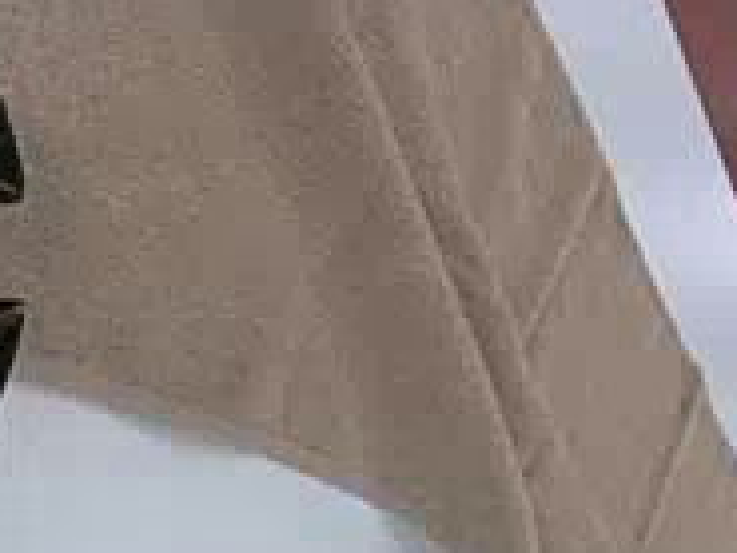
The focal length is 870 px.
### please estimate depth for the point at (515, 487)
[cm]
The point at (515, 487) sits about 39.9cm away.

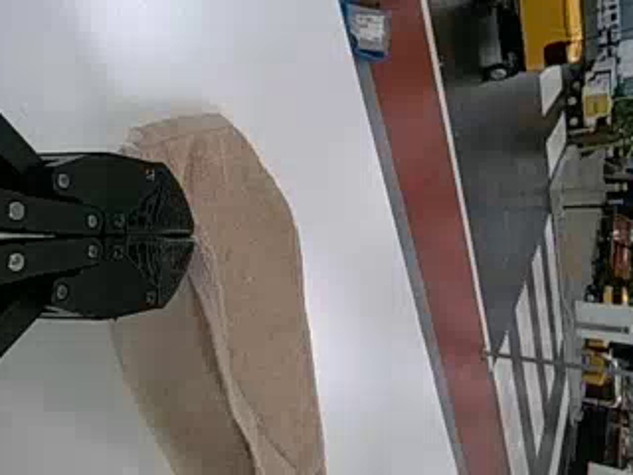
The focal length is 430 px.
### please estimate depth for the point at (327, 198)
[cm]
The point at (327, 198) sits about 53.2cm away.

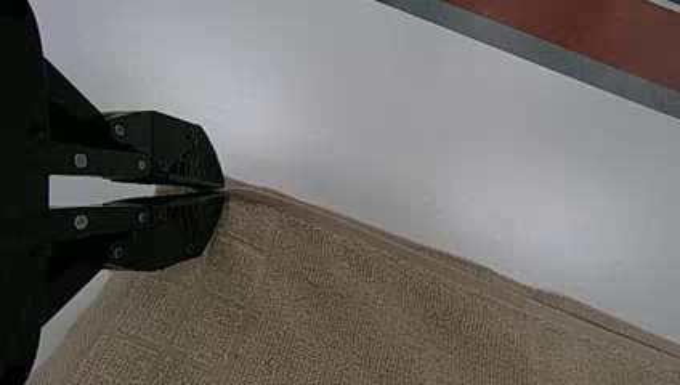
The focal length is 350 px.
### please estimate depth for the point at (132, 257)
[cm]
The point at (132, 257) sits about 12.7cm away.

